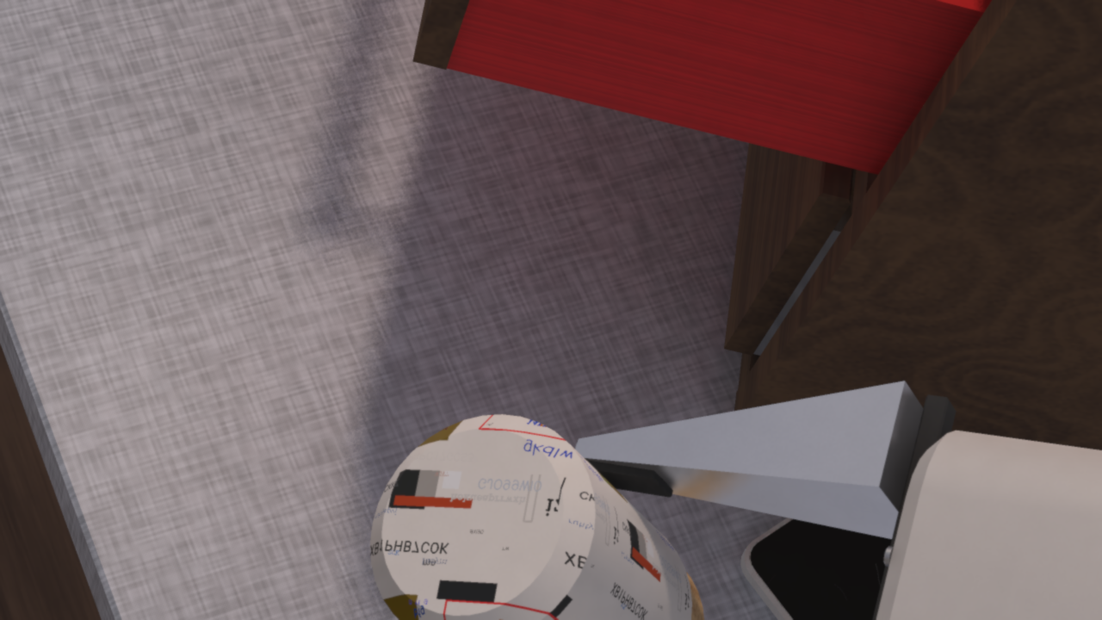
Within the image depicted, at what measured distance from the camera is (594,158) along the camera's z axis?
107.3 cm

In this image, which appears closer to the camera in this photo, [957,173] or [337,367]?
[957,173]

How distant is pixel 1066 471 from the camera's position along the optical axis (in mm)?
600

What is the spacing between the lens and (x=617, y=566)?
62.9cm

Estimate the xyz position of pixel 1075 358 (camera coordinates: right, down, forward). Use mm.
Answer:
(195, 18, 942)

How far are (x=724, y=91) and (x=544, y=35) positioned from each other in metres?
0.07

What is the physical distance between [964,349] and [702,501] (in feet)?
0.42

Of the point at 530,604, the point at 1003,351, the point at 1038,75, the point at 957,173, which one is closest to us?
the point at 530,604

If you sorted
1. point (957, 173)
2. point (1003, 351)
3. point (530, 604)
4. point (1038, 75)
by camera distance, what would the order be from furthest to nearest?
1. point (1003, 351)
2. point (957, 173)
3. point (1038, 75)
4. point (530, 604)

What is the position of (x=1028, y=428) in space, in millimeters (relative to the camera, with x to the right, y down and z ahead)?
(188, 47, 994)

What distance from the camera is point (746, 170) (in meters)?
1.06

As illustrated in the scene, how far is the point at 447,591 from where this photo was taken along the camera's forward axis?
616 millimetres

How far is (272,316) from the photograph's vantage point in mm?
1005

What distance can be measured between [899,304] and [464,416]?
0.18m

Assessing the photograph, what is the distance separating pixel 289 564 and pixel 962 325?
26.8 cm

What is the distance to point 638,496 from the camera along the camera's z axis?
100.4 centimetres

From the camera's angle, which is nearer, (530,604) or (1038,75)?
(530,604)

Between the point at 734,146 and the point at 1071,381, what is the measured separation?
204 mm

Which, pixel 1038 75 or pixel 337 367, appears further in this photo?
pixel 337 367

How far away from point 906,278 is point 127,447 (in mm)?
302

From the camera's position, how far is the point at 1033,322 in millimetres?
924

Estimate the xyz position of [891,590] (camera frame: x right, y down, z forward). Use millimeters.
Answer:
(81, 67, 603)

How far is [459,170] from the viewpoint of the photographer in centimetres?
105.6
